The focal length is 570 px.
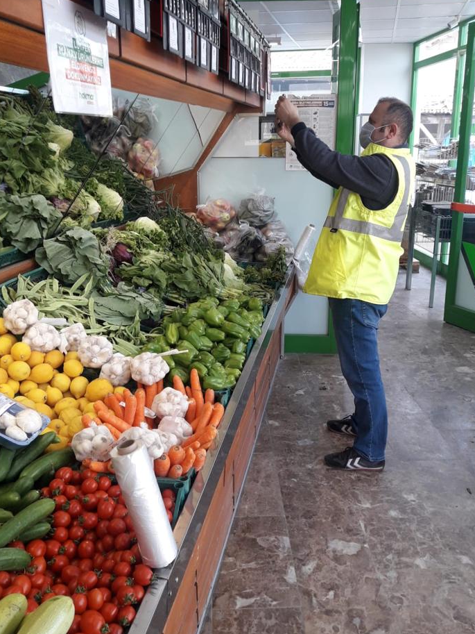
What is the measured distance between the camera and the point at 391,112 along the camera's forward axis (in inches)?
118

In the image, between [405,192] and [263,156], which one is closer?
[405,192]

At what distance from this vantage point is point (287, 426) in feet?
13.1

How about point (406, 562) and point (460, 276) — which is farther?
point (460, 276)

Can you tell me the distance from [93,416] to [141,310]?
0.92 meters

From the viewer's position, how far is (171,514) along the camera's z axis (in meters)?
1.52

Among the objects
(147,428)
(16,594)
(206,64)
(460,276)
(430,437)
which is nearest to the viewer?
(16,594)

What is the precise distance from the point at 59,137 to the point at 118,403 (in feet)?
6.11

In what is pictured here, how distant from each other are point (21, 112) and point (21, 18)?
1.82 metres

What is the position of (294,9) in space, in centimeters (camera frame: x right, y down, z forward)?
(74, -399, 734)

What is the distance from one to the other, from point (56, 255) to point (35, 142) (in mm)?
613

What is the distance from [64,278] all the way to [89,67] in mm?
1272

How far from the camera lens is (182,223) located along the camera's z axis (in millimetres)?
3814

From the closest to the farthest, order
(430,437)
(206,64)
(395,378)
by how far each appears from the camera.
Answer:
1. (206,64)
2. (430,437)
3. (395,378)

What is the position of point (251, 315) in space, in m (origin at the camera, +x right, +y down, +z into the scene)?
(0.07, -0.01, 3.03)

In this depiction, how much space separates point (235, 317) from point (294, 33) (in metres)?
8.54

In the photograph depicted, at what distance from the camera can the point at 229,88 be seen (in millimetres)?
3460

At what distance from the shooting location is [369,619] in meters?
2.34

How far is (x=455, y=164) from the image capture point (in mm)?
10258

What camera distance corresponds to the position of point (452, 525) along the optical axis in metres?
2.91

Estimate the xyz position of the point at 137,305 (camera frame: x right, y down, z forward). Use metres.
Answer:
(-0.48, -0.06, 2.77)

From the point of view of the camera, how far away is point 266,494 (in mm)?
3200

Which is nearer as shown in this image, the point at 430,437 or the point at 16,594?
the point at 16,594
